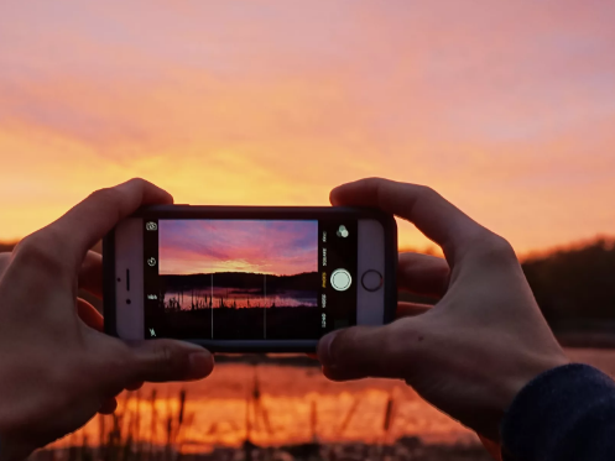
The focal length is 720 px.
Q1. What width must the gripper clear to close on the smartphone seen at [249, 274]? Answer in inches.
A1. Close to 2.8 inches.

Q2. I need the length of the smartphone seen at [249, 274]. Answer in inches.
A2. Roughly 5.6 inches at its longest.

